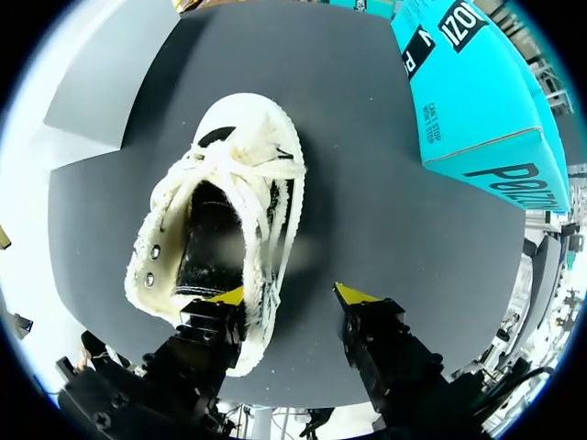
Q1. What's the distance to pixel (x=201, y=170) from the camera position (m)? Number only.
A1. 0.090

Q2. How far is it from pixel (x=448, y=289) over to pixel (x=160, y=265) (m)? Number only.
A2. 0.310

Q3. Let me check the distance from pixel (x=348, y=127) to pixel (x=151, y=119). Report lengths in m. Number only.
A3. 0.238

